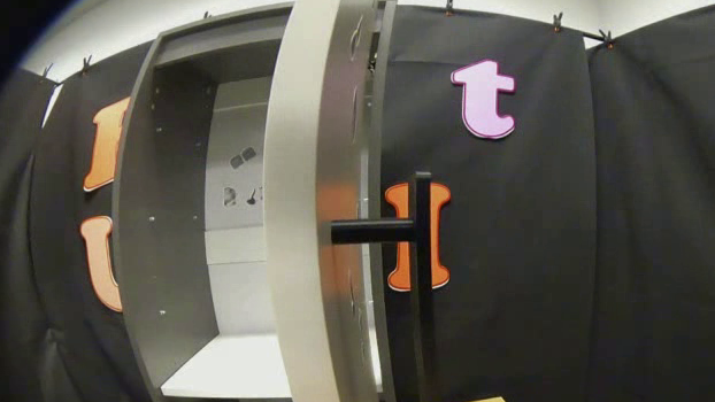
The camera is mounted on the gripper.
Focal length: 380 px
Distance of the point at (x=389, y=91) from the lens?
40 inches, roughly.
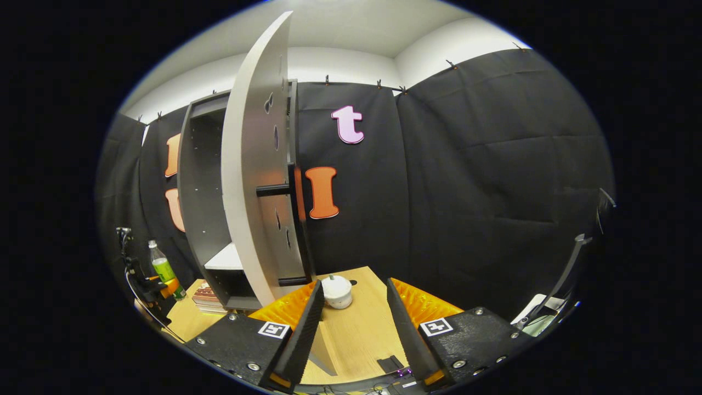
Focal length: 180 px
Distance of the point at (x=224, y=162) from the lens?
3 inches, roughly.
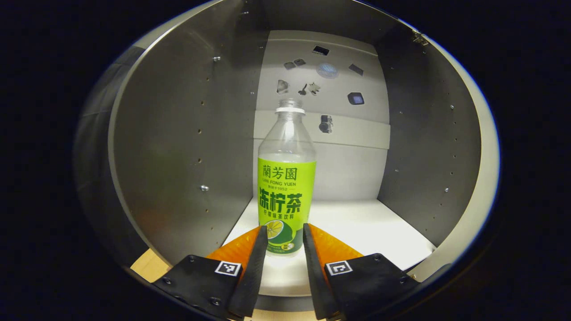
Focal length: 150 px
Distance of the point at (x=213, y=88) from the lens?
5 inches, roughly.
